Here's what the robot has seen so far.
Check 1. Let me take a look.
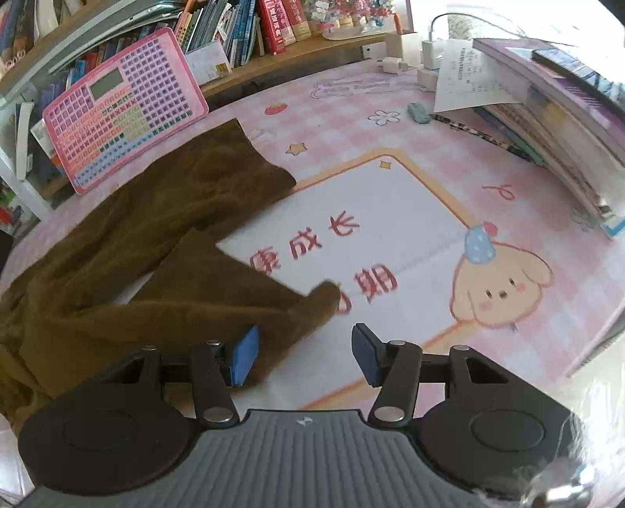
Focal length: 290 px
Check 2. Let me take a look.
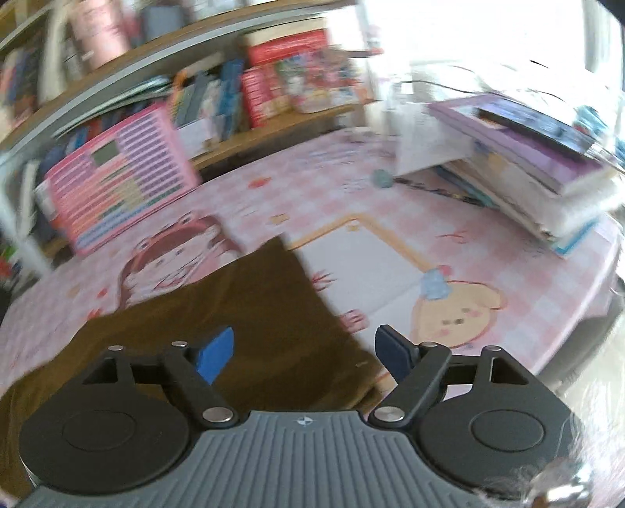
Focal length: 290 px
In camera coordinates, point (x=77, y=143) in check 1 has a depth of 40.3 centimeters.
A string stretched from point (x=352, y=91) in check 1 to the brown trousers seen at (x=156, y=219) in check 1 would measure 34.5 centimeters.
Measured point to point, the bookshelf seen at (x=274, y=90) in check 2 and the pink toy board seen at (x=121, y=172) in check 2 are 40.7 centimeters apart.
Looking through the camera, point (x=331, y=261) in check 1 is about 23.3 centimeters away.
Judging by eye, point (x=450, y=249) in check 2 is 29.3 centimeters from the camera.
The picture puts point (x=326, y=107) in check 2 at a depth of 63.4 centimeters.
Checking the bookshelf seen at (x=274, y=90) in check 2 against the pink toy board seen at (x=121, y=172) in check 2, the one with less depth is the pink toy board.
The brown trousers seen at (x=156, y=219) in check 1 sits 29.4 centimeters from the camera.
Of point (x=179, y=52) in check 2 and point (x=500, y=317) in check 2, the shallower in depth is point (x=500, y=317) in check 2.
